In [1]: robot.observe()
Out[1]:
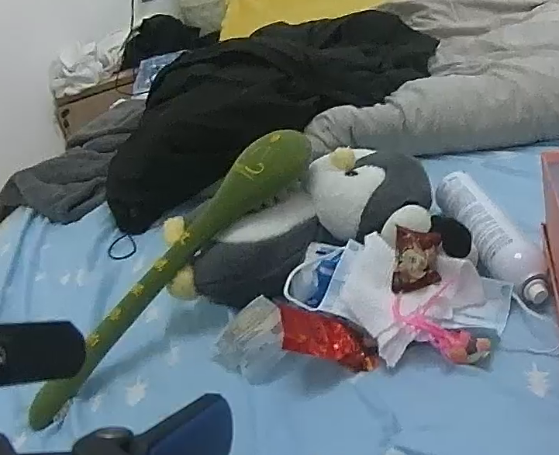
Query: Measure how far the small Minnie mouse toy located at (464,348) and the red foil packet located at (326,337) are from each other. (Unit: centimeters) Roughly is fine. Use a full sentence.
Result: The small Minnie mouse toy located at (464,348) and the red foil packet located at (326,337) are 12 centimeters apart.
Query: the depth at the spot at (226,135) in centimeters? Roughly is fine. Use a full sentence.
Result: The photo places the spot at (226,135) at a depth of 85 centimeters.
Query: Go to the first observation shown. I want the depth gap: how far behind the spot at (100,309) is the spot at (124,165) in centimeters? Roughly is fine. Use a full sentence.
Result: Along the optical axis, the spot at (124,165) is offset behind the spot at (100,309) by 19 centimeters.
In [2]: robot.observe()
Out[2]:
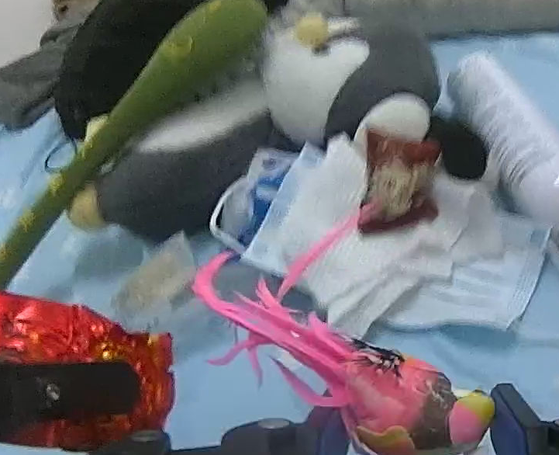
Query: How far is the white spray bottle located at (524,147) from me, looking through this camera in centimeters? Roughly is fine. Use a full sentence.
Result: In this image, the depth of the white spray bottle located at (524,147) is roughly 35 centimeters.
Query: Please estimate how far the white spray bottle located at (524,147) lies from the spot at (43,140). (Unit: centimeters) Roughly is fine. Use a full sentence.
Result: Between the white spray bottle located at (524,147) and the spot at (43,140), the distance is 65 centimeters.
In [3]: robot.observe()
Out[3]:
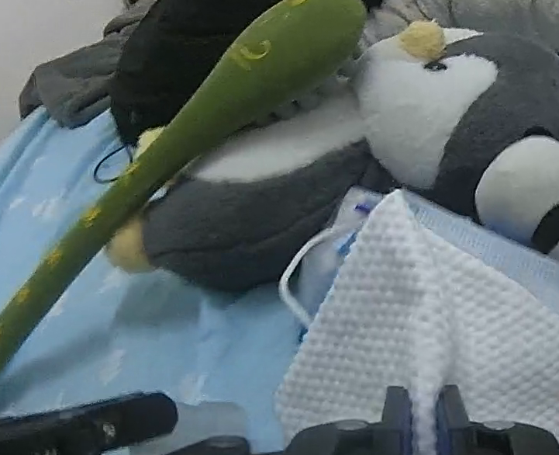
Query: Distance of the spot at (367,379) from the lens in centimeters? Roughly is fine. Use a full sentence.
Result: The depth of the spot at (367,379) is 15 centimeters.
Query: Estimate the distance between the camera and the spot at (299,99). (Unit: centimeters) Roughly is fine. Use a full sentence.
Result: The spot at (299,99) has a depth from the camera of 36 centimeters.
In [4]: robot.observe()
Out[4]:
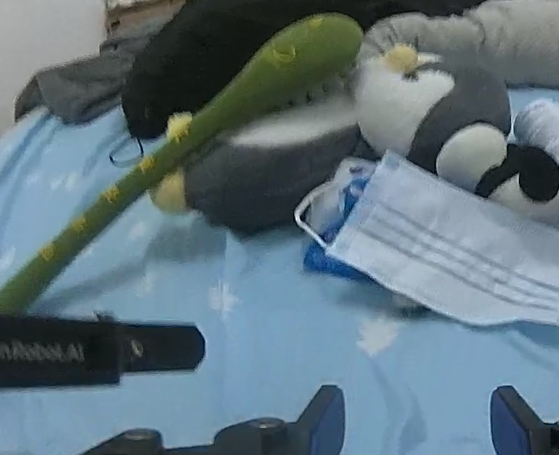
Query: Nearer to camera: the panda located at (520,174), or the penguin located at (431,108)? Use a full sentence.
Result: Between the panda located at (520,174) and the penguin located at (431,108), the one that comes first in depth is the panda.
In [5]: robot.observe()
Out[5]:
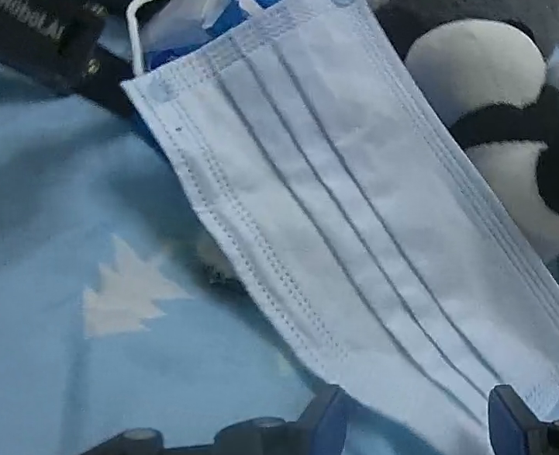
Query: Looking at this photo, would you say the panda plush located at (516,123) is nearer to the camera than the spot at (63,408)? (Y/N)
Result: N.
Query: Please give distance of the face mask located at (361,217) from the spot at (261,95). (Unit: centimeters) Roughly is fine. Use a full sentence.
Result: From the face mask located at (361,217) to the spot at (261,95) it is 5 centimeters.
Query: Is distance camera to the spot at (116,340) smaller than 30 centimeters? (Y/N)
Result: Y.
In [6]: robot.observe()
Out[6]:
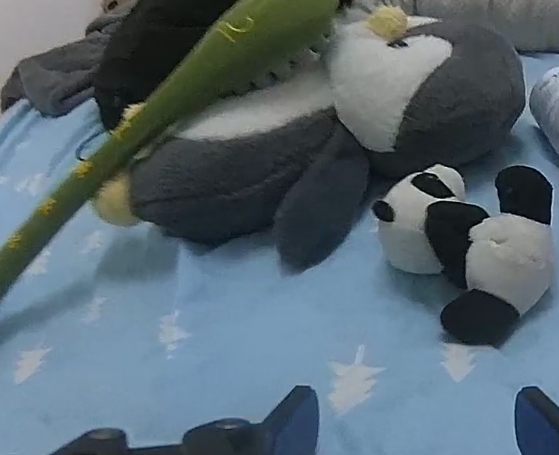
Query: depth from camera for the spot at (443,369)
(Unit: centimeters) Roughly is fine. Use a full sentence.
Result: The spot at (443,369) is at a depth of 27 centimeters.
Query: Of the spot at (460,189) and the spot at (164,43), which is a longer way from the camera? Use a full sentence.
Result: For the spot at (460,189) versus the spot at (164,43), the deeper object is the spot at (164,43).
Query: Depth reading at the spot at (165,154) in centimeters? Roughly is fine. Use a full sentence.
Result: The spot at (165,154) sits 39 centimeters from the camera.
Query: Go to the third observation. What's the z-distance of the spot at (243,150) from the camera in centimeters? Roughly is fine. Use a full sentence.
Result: The camera sees the spot at (243,150) at a depth of 35 centimeters.
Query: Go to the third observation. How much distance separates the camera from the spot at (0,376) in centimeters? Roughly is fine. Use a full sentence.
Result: The distance from the camera to the spot at (0,376) is 41 centimeters.
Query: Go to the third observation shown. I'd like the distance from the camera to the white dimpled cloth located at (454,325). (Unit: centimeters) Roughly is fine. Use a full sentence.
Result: The camera sees the white dimpled cloth located at (454,325) at a depth of 14 centimeters.
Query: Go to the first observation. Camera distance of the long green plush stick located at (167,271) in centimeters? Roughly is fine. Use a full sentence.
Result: The distance from the camera to the long green plush stick located at (167,271) is 61 centimeters.
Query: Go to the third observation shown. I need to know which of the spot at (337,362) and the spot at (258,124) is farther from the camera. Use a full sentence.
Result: As for the spot at (337,362) and the spot at (258,124), the farther away is the spot at (258,124).
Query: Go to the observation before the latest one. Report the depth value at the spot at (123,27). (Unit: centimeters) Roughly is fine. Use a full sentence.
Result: From the lens, the spot at (123,27) is about 27 centimeters away.
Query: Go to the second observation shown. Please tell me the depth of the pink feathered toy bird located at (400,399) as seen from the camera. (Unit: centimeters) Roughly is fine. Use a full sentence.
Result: Along the camera's viewing axis, the pink feathered toy bird located at (400,399) is 12 centimeters out.
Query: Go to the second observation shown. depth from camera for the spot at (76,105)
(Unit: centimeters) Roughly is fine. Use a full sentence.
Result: Relative to the camera, the spot at (76,105) sits at a depth of 71 centimeters.
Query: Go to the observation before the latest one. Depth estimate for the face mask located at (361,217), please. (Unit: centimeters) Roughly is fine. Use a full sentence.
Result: The estimated depth of the face mask located at (361,217) from the camera is 19 centimeters.
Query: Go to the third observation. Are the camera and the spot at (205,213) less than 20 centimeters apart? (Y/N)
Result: N.
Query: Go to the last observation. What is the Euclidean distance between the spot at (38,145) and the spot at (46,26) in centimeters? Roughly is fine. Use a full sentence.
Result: The direct distance between the spot at (38,145) and the spot at (46,26) works out to 114 centimeters.
